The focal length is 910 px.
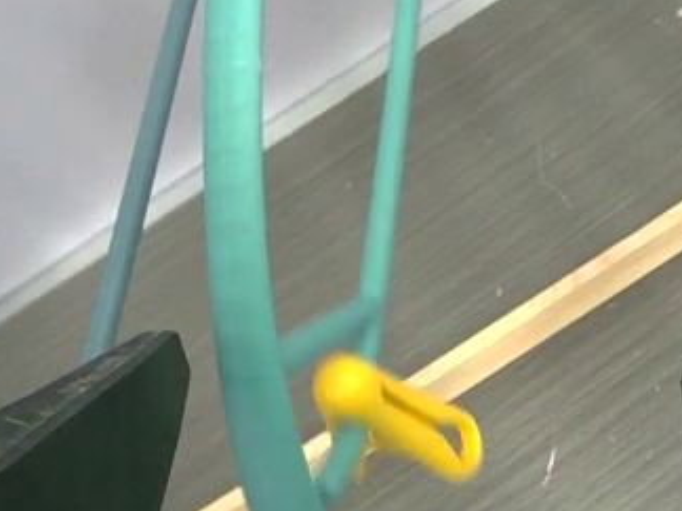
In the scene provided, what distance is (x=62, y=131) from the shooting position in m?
0.659

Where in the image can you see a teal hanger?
(255, 352)

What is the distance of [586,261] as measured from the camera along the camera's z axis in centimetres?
60.8

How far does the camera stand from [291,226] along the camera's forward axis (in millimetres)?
694

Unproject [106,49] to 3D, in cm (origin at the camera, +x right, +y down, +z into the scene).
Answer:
(-15.4, -13.7, 62.6)

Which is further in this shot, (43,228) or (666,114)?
(43,228)

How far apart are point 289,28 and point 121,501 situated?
596 millimetres

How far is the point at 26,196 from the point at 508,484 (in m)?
0.400

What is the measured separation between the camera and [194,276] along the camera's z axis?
2.302 feet

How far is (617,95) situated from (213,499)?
40.4 centimetres

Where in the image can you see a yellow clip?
(394, 419)

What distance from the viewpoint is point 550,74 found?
68.0 cm

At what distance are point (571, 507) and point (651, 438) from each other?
2.59 inches

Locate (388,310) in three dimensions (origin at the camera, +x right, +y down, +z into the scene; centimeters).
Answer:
(3.5, 3.8, 63.8)

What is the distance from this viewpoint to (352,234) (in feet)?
2.215

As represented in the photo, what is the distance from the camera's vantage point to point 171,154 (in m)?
0.721

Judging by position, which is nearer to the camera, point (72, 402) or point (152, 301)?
point (72, 402)

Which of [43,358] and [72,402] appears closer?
[72,402]

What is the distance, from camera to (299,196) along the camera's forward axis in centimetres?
70.3
